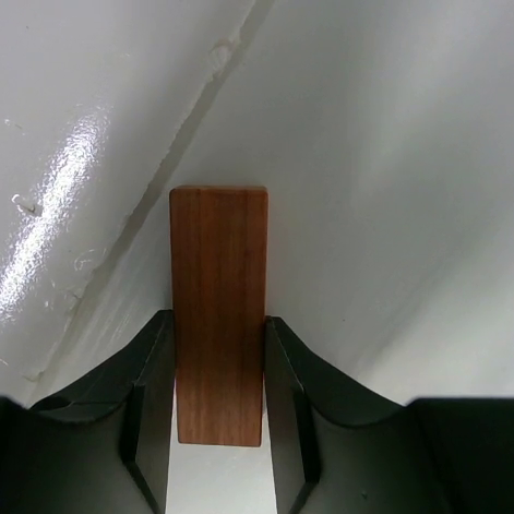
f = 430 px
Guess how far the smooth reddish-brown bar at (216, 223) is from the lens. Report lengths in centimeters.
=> Close to 12.9 centimeters.
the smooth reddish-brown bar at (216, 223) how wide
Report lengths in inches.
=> Maybe 1.1 inches.
